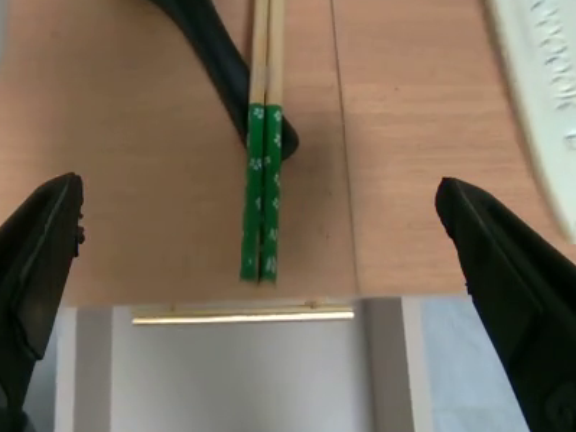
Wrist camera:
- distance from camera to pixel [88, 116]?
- around 21.5 cm
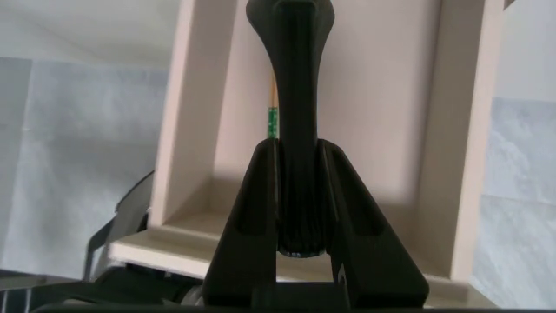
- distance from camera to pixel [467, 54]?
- around 28.6 cm
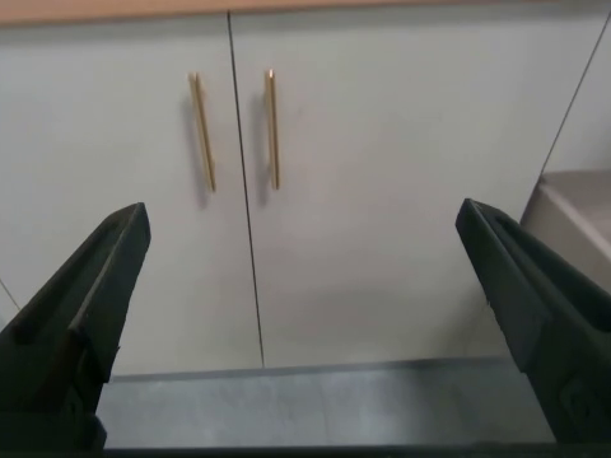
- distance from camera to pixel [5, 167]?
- around 45.4 cm
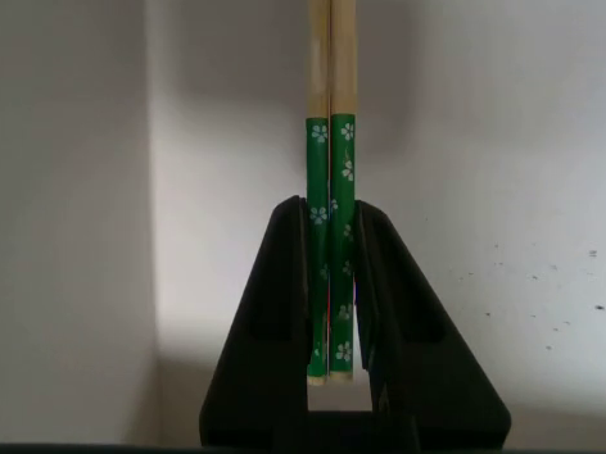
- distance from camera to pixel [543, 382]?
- around 19.9 cm
